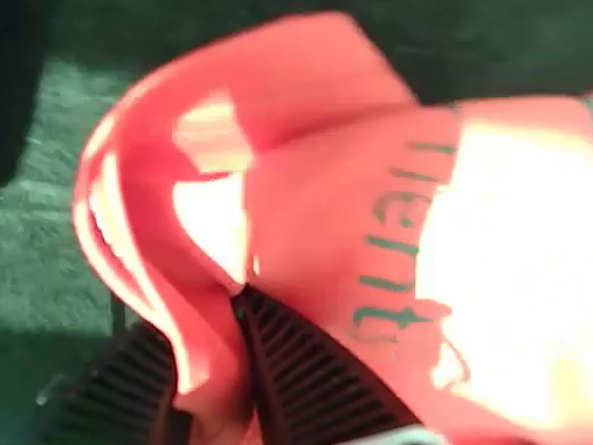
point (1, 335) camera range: 15.4 cm
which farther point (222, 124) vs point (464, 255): point (464, 255)
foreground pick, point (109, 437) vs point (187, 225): point (109, 437)
